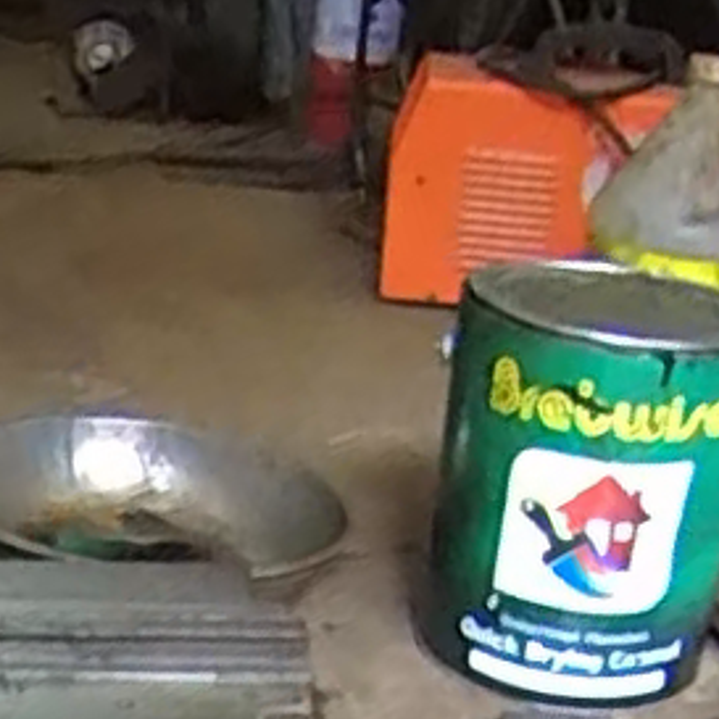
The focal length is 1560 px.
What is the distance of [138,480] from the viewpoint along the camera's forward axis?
1067 millimetres

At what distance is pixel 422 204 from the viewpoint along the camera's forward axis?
1753 millimetres

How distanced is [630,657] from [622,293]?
0.761 feet

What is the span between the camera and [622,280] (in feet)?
3.236

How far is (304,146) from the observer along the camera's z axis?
283.6 cm

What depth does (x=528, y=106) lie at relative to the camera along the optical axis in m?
1.707

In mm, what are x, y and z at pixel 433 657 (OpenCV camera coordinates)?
(43, 172, 889)

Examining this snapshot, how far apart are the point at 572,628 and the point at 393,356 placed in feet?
2.993

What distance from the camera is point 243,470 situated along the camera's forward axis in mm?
1050

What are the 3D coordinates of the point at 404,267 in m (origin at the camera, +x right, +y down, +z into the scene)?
(0.049, -0.100, 1.742)

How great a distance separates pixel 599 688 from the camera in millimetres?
853

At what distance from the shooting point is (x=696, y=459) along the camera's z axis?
824 mm

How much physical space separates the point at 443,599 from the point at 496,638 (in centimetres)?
5.2

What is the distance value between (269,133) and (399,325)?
127.0 centimetres

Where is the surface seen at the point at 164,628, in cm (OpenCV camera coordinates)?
(-7.4, 10.2, 58.5)

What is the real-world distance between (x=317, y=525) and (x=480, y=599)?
0.168 m

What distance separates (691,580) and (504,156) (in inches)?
37.49

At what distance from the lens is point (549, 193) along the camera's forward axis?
1.741 m
